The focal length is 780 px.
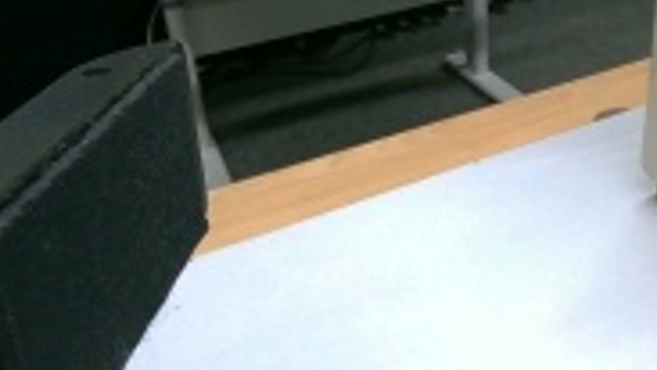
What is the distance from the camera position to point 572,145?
545 mm

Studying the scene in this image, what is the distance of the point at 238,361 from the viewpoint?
16.40 inches

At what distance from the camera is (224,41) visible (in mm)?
1863

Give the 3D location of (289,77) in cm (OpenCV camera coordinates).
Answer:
(-10.6, -31.0, 227.9)

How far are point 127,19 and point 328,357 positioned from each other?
5.853 ft

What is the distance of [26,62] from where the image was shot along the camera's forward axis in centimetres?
201.5

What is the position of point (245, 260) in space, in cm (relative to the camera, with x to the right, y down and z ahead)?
(-4.6, 4.3, 48.5)

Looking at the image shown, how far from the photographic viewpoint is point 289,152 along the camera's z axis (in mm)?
1915

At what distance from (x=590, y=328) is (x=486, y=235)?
0.097 meters

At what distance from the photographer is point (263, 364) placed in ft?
1.353

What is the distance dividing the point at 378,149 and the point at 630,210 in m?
0.207

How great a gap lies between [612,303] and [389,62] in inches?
75.51

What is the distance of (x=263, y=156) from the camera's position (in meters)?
1.921

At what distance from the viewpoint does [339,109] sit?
207.2 centimetres

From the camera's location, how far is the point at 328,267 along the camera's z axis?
0.468 m

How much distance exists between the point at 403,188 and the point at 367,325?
127 millimetres

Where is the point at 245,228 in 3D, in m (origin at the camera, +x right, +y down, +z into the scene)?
(-0.051, 0.027, 0.538)
